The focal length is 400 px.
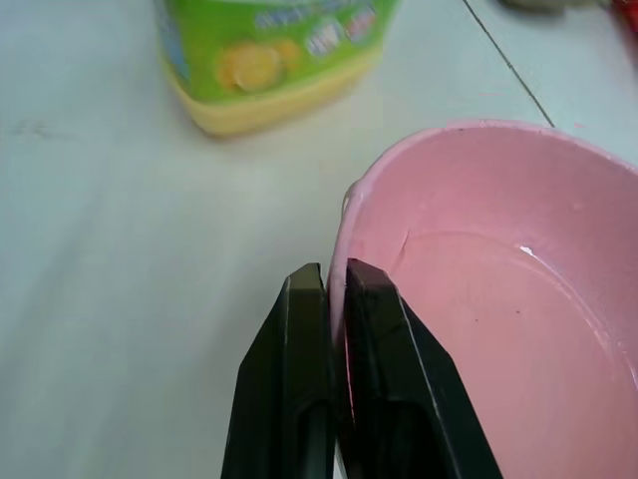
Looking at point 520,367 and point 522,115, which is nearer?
point 520,367

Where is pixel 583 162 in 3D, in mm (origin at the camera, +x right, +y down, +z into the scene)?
(88, -25, 127)

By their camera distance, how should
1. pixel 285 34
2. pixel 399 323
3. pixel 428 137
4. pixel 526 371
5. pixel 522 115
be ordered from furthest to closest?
pixel 522 115 > pixel 285 34 > pixel 526 371 > pixel 428 137 > pixel 399 323

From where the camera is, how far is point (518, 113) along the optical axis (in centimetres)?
28.9

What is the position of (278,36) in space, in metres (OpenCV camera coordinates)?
(-0.017, -0.095, 0.185)

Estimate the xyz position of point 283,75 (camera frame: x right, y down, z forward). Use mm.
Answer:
(-16, -87, 209)

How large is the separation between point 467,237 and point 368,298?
89mm

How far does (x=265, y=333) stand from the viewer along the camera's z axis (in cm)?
7.0

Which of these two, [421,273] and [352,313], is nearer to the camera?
[352,313]

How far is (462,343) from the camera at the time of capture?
5.30 inches

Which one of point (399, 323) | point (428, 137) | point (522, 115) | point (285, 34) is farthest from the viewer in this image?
point (522, 115)

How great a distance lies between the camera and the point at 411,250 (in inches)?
5.50

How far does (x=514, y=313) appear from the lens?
0.143m

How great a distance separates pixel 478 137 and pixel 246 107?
5.54 inches

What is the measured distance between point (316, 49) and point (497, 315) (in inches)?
6.13

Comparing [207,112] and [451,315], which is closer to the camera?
[451,315]

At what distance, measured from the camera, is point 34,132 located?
219 mm

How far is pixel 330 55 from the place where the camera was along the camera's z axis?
0.702 ft

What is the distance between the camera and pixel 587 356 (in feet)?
0.467

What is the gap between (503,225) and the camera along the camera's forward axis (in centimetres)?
14.8

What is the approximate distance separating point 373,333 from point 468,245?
0.094m

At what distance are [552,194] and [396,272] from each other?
0.204 feet

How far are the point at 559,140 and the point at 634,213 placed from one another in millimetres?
35
